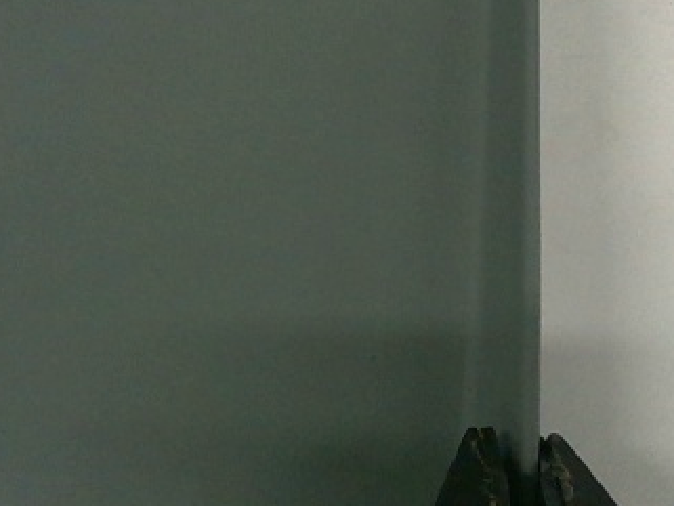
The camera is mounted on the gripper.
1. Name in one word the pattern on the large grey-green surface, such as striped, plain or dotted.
Plain
2. the depth at point (584,276)? Answer in a sentence.
I'd estimate 12.5 centimeters.
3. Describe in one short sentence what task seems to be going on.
A gripper seems to be grasping the edge of a grey-green panel.
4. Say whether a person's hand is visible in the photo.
No, no hand is visible.
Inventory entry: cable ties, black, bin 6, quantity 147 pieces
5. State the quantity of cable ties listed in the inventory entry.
147 pieces
6. Estimate depth: the spot at pixel (116,211). Tell me briefly.
14.3 centimeters, roughly.
7. What's the 3D distance point (479,393) to point (183,244)? Answer in a sentence.
They're about 5.3 centimeters apart.
